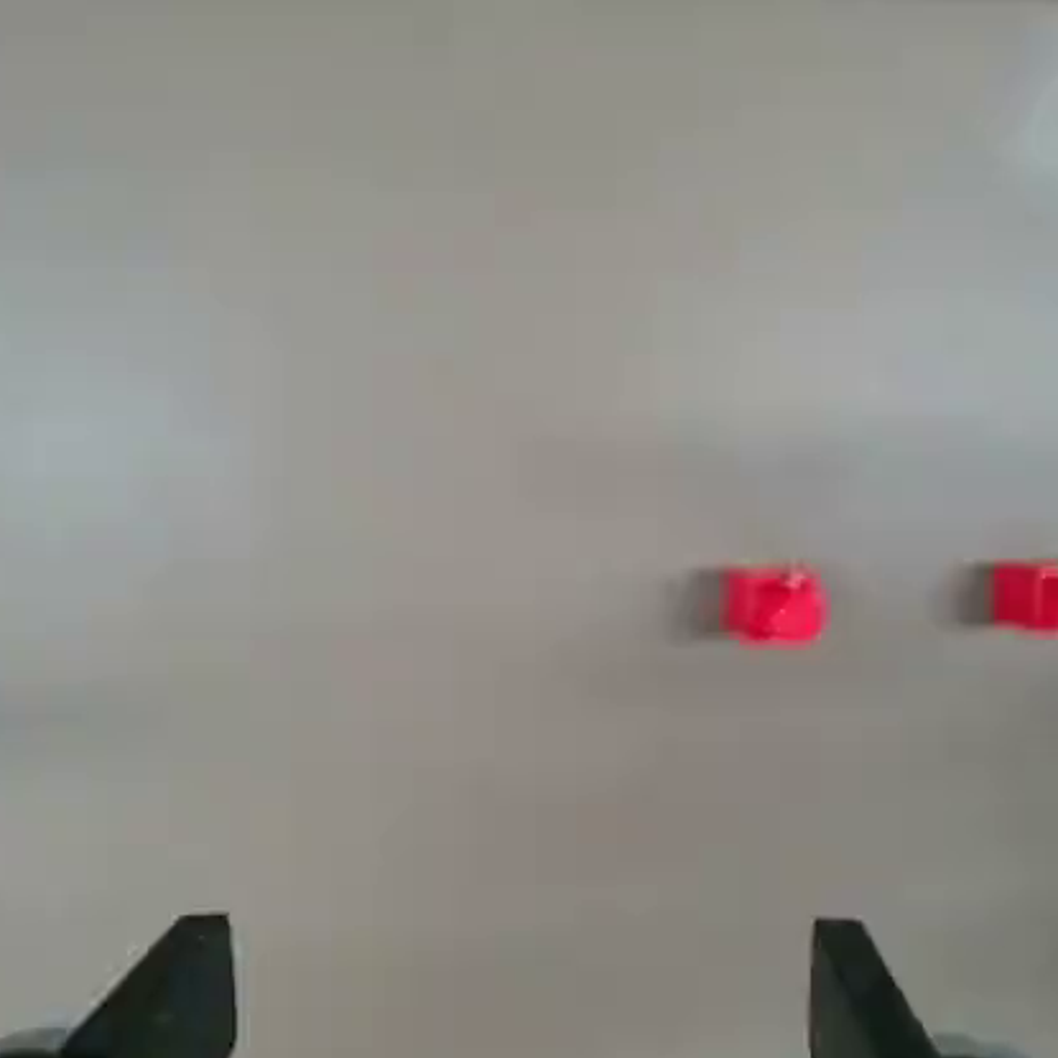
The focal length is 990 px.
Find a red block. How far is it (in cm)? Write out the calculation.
Location: (1043, 597)
Edges: (1055, 562), (1055, 633)
Apparent size = 633 - 562 = 71 px
Physical size: about 3.3 cm
Depth = focal length * physical size / apparent size = 990 * 3.3 / 71 = 46.0 cm
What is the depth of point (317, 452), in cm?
43.7
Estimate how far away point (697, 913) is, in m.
0.498
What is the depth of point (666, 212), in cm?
44.1
